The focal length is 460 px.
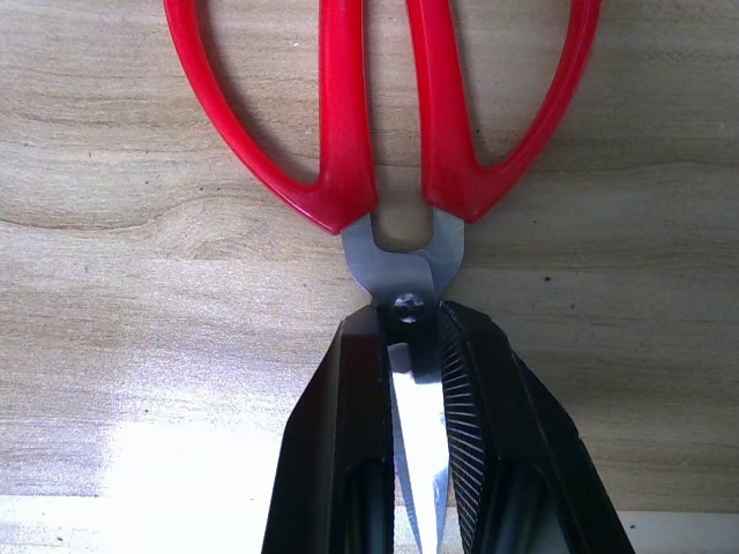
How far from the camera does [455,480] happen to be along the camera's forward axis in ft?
0.27

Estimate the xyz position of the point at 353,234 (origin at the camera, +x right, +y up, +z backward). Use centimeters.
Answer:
(-0.3, 1.0, -9.8)

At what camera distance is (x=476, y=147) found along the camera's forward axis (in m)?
0.11

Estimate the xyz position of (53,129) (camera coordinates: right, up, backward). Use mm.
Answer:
(-72, 35, -104)

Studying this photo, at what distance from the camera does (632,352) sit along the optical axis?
111 mm

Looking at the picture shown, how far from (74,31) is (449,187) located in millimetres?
92

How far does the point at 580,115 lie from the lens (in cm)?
10.7

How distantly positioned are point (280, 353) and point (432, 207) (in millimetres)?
49

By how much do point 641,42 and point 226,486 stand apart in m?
0.15

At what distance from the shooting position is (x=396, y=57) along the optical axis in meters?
0.10

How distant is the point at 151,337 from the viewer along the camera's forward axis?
10.7cm

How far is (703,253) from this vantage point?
11.0cm

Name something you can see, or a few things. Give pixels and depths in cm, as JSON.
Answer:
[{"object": "red scissors", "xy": [345, 129], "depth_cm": 9.9}]

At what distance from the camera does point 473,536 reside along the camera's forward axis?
0.07 metres

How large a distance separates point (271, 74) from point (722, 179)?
4.36 inches

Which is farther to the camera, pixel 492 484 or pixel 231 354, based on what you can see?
pixel 231 354
